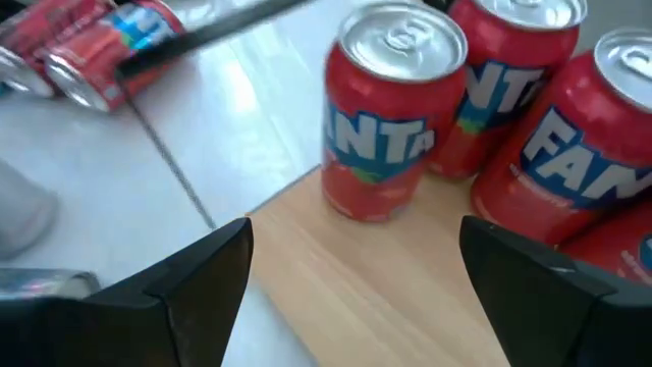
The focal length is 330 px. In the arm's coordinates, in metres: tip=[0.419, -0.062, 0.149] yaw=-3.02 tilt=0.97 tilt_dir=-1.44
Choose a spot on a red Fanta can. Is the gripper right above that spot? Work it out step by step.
Red Fanta can: at (394, 71)
Where the gripper would land: (342, 319)
Offset right in the image ≈ 0.018 m
Offset up in the image ≈ 0.064 m
Image right, in the arm's axes = (cos(yaw), sin(yaw)) = (cos(-3.02), sin(-3.02)) = (-0.993, -0.121)
Image up, in the arm's axes = (-sin(yaw), cos(yaw)) = (0.121, -0.993)
Move = offset right × image right + offset up × image up = 0.018 × (-0.993, -0.121) + 0.064 × (0.121, -0.993) = (-0.010, -0.066) m
Target = tip + move = (0.419, -0.062) + (-0.010, -0.066) = (0.409, -0.128) m
Length of the move = √((-0.010)² + (-0.066)²) = 0.067 m
Lined up (within 0.02 m)? 0.067 ≥ 0.02, so no
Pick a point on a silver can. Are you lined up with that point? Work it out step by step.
Silver can: at (28, 203)
Where the gripper would land: (342, 319)
Offset right in the image ≈ -0.223 m
Offset up in the image ≈ 0.076 m
Image right, in the arm's axes = (cos(yaw), sin(yaw)) = (cos(-3.02), sin(-3.02)) = (-0.993, -0.121)
Image up, in the arm's axes = (-sin(yaw), cos(yaw)) = (0.121, -0.993)
Move = offset right × image right + offset up × image up = -0.223 × (-0.993, -0.121) + 0.076 × (0.121, -0.993) = (0.231, -0.048) m
Target = tip + move = (0.419, -0.062) + (0.231, -0.048) = (0.650, -0.110) m
Length of the move = √(0.231² + (-0.048)²) = 0.236 m
Lined up (within 0.02 m)? 0.236 ≥ 0.02, so no
